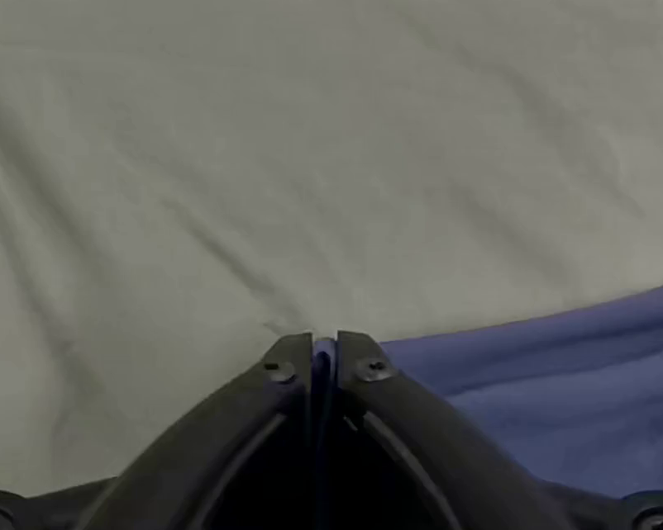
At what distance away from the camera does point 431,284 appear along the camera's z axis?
0.172m

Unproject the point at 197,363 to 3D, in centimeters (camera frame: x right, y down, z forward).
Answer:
(-4.6, 3.6, 16.0)

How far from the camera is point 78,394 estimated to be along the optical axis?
15.4cm

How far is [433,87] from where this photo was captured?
20.4cm

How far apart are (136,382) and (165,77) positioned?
13.9 centimetres

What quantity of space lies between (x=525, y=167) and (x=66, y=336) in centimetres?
19.7

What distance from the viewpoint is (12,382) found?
0.500ft

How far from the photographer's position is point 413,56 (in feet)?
0.691

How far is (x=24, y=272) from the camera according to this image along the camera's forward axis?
0.166 metres

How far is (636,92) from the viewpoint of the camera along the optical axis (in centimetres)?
20.8

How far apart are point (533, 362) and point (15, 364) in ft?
0.598

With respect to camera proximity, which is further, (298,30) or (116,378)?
(298,30)

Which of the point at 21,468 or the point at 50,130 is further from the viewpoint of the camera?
the point at 50,130

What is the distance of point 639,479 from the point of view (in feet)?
0.418

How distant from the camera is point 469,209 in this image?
0.600 ft

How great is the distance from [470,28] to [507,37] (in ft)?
0.068

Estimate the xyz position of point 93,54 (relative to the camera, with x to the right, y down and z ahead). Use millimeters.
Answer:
(-125, -103, 206)

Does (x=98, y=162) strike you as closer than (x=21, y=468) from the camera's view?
No

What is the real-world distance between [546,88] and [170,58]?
189mm

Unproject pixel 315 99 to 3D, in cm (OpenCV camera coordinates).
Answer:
(-0.7, -7.3, 20.0)

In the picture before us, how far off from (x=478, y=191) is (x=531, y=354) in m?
0.073
